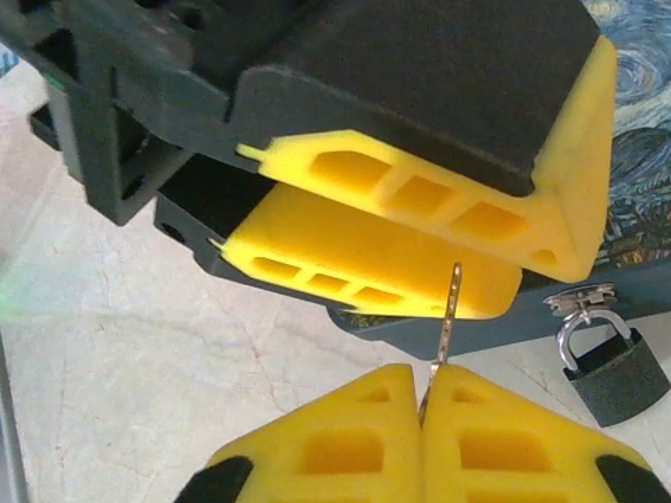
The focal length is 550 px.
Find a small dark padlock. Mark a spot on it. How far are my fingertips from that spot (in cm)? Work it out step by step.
Where the fingertips would meet: at (421, 398), depth ≈ 9.3 cm
Small dark padlock: at (618, 378), depth ≈ 19.8 cm
Forward = object depth − fingertip depth = 19.8 − 9.3 = 10.5 cm
Right of the fingertips ≈ 7.4 cm
Down from the fingertips ≈ 3.3 cm
Total distance = √(forward² + right² + down²) = √(10.5² + 7.4² + 3.3²) = 13.3 cm
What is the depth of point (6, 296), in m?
0.378
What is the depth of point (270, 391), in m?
0.274
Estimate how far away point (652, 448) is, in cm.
20.6
